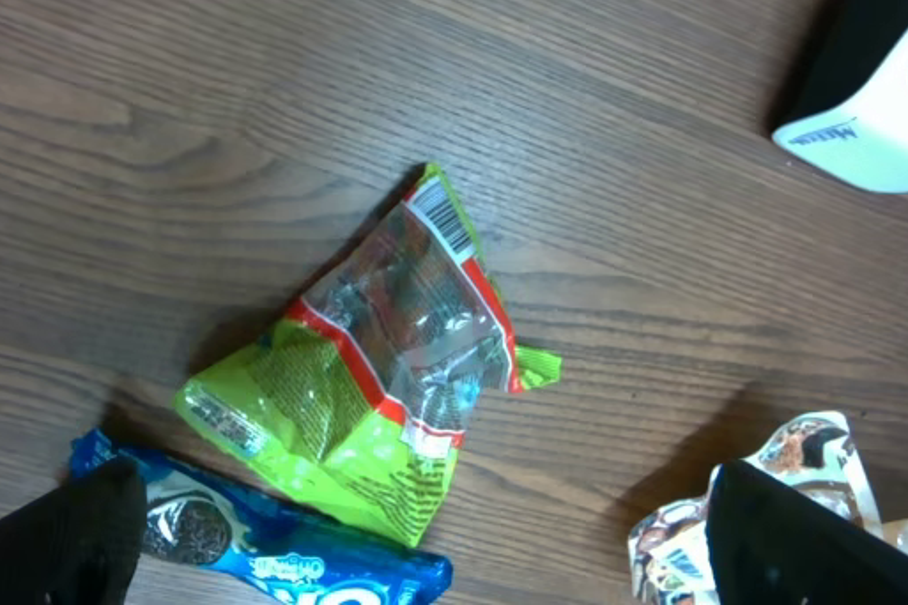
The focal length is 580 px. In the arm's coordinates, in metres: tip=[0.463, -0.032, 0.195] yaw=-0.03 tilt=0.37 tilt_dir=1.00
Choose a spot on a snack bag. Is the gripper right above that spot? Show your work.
Snack bag: at (335, 404)
Where the gripper would land: (343, 307)
Offset right in the image ≈ -0.005 m
Offset up in the image ≈ -0.043 m
Image right, in the arm's axes = (cos(yaw), sin(yaw)) = (cos(-0.03), sin(-0.03)) = (1.000, -0.030)
Image up, in the arm's axes = (-sin(yaw), cos(yaw)) = (0.030, 1.000)
Move = offset right × image right + offset up × image up = -0.005 × (1.000, -0.030) + (-0.043) × (0.030, 1.000) = (-0.006, -0.043) m
Target = tip + move = (0.463, -0.032) + (-0.006, -0.043) = (0.457, -0.075) m
Length of the move = √((-0.006)² + (-0.043)²) = 0.043 m
Lined up (within 0.02 m)? 0.043 ≥ 0.02, so no
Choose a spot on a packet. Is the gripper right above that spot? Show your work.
Packet: at (225, 528)
Where the gripper would land: (343, 307)
Offset right in the image ≈ -0.055 m
Offset up in the image ≈ -0.099 m
Image right, in the arm's axes = (cos(yaw), sin(yaw)) = (cos(-0.03), sin(-0.03)) = (1.000, -0.030)
Image up, in the arm's axes = (-sin(yaw), cos(yaw)) = (0.030, 1.000)
Move = offset right × image right + offset up × image up = -0.055 × (1.000, -0.030) + (-0.099) × (0.030, 1.000) = (-0.058, -0.097) m
Target = tip + move = (0.463, -0.032) + (-0.058, -0.097) = (0.405, -0.129) m
Length of the move = √((-0.058)² + (-0.097)²) = 0.113 m
Lined up (within 0.02 m)? 0.113 ≥ 0.02, so no
